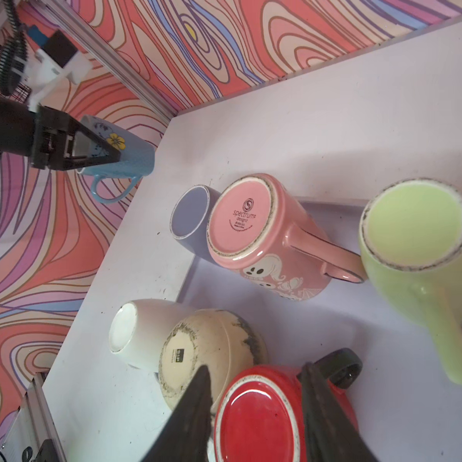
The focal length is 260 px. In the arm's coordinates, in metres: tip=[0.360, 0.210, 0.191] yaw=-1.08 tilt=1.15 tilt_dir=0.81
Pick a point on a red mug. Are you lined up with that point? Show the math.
Red mug: at (259, 420)
Where the gripper would land if lowered vertically: (370, 394)
Error right in the picture ≈ -0.058 m
Error up in the picture ≈ -0.015 m
Picture right, in the arm's axes = (cos(yaw), sin(yaw)) = (cos(-1.08), sin(-1.08)) = (0.471, -0.882)
Picture up, in the arm's axes = (-sin(yaw), cos(yaw)) = (0.882, 0.471)
Move = error right × picture right + error up × picture up = -0.058 × (0.471, -0.882) + (-0.015) × (0.882, 0.471) = (-0.041, 0.044) m
New position = tip + move = (0.360, 0.210) + (-0.041, 0.044) = (0.319, 0.254) m
Length of the move = √((-0.041)² + 0.044²) = 0.060 m
Lined up (within 0.02 m)? 0.060 ≥ 0.02, so no
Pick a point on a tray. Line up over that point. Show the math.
Tray: at (424, 417)
Where the gripper would land if lowered vertically: (370, 394)
Error right in the picture ≈ 0.034 m
Error up in the picture ≈ -0.015 m
Picture right, in the arm's axes = (cos(yaw), sin(yaw)) = (cos(-1.08), sin(-1.08)) = (0.471, -0.882)
Picture up, in the arm's axes = (-sin(yaw), cos(yaw)) = (0.882, 0.471)
Move = error right × picture right + error up × picture up = 0.034 × (0.471, -0.882) + (-0.015) × (0.882, 0.471) = (0.003, -0.037) m
New position = tip + move = (0.360, 0.210) + (0.003, -0.037) = (0.363, 0.173) m
Length of the move = √(0.003² + (-0.037)²) = 0.037 m
Lined up before moving (within 0.02 m)? 0.037 ≥ 0.02, so no
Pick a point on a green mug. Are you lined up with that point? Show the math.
Green mug: at (426, 238)
Where the gripper would land if lowered vertically: (370, 394)
Error right in the picture ≈ 0.072 m
Error up in the picture ≈ 0.065 m
Picture right, in the arm's axes = (cos(yaw), sin(yaw)) = (cos(-1.08), sin(-1.08)) = (0.471, -0.882)
Picture up, in the arm's axes = (-sin(yaw), cos(yaw)) = (0.882, 0.471)
Move = error right × picture right + error up × picture up = 0.072 × (0.471, -0.882) + 0.065 × (0.882, 0.471) = (0.091, -0.033) m
New position = tip + move = (0.360, 0.210) + (0.091, -0.033) = (0.451, 0.177) m
Length of the move = √(0.091² + (-0.033)²) = 0.097 m
Lined up (within 0.02 m)? 0.097 ≥ 0.02, so no
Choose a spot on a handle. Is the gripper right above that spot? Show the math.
Handle: at (441, 323)
Where the gripper would land if lowered vertically: (370, 394)
Error right in the picture ≈ 0.065 m
Error up in the picture ≈ 0.028 m
Picture right, in the arm's axes = (cos(yaw), sin(yaw)) = (cos(-1.08), sin(-1.08)) = (0.471, -0.882)
Picture up, in the arm's axes = (-sin(yaw), cos(yaw)) = (0.882, 0.471)
Move = error right × picture right + error up × picture up = 0.065 × (0.471, -0.882) + 0.028 × (0.882, 0.471) = (0.055, -0.044) m
New position = tip + move = (0.360, 0.210) + (0.055, -0.044) = (0.415, 0.166) m
Length of the move = √(0.055² + (-0.044)²) = 0.070 m
Lined up (within 0.02 m)? 0.070 ≥ 0.02, so no
